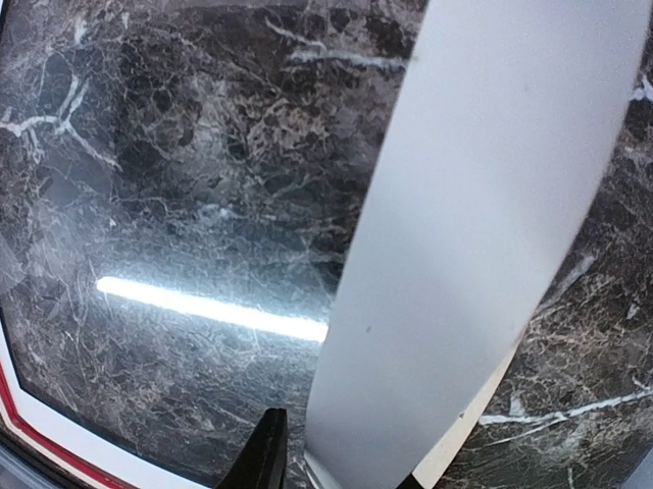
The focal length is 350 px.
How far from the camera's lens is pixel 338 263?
5.31 inches

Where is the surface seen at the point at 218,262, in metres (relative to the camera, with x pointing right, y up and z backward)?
(-0.041, -0.007, -0.142)

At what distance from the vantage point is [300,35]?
0.370 feet

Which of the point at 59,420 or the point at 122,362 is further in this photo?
the point at 59,420

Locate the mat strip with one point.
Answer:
[490,234]

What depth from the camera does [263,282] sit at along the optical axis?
0.142 meters

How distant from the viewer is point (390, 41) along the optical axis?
0.358 ft

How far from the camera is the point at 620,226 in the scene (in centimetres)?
11.2

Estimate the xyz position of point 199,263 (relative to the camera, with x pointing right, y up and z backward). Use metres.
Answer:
(-0.050, -0.008, -0.144)

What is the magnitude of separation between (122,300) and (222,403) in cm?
7.4

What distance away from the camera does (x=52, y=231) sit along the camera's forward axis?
0.507 ft

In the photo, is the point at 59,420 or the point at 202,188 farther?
the point at 59,420

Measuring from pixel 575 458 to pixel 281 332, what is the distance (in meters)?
0.201

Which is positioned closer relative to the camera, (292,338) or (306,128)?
(306,128)

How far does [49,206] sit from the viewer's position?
0.493ft

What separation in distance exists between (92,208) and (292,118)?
0.107 m

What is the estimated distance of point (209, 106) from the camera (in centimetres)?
12.5

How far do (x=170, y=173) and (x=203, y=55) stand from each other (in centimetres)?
5.0
